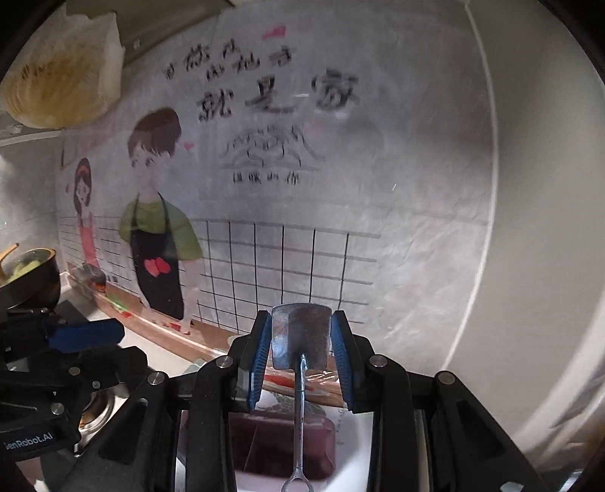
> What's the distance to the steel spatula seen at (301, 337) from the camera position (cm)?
11.7cm
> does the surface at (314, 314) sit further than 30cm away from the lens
no
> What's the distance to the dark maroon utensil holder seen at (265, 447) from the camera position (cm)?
20.0cm
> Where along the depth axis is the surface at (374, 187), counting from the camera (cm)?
24.8cm
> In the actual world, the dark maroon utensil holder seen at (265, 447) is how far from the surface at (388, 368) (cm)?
23.1cm
